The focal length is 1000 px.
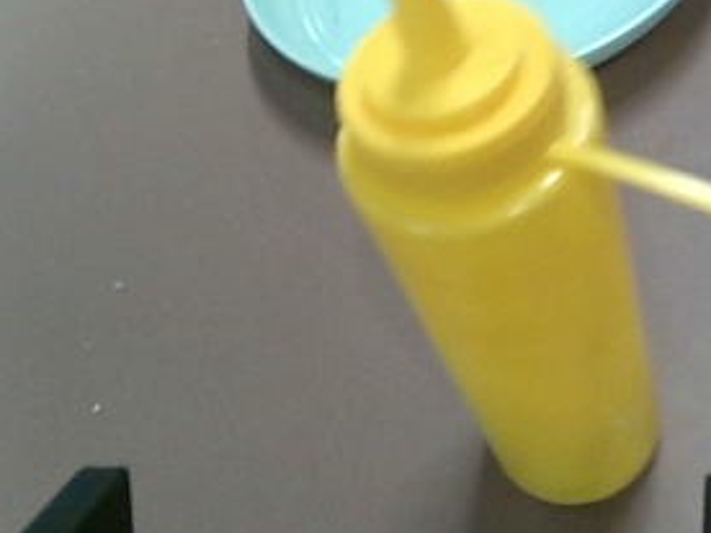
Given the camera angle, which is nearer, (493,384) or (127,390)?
(493,384)

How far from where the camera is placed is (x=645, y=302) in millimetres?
294

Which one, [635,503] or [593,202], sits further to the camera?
[635,503]

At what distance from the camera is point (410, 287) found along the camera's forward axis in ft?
0.621

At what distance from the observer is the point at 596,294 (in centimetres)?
18.6

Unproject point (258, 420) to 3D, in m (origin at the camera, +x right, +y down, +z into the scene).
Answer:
(-0.028, 0.046, 0.316)

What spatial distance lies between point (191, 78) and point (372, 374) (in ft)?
0.537

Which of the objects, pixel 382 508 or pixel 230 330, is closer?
pixel 382 508

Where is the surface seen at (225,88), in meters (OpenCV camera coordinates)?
(-0.051, -0.071, 0.401)

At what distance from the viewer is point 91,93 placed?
0.424 metres

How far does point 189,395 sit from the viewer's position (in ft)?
1.077

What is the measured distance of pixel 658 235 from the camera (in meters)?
0.304

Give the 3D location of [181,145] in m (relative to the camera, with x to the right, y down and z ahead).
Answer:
(-0.066, -0.047, 0.391)

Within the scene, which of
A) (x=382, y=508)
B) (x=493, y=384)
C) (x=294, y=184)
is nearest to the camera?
(x=493, y=384)

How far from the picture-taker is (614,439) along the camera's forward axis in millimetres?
238

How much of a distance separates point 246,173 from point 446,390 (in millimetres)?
121

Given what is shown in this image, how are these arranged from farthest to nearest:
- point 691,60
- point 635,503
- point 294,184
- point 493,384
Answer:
point 294,184 → point 691,60 → point 635,503 → point 493,384

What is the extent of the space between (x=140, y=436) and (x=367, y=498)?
3.08 inches

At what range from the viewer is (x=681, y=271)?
0.967ft

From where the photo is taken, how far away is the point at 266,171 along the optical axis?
0.370 m

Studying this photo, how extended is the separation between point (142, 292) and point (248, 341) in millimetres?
48

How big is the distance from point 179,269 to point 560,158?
222 millimetres

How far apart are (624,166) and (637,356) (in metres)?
0.083
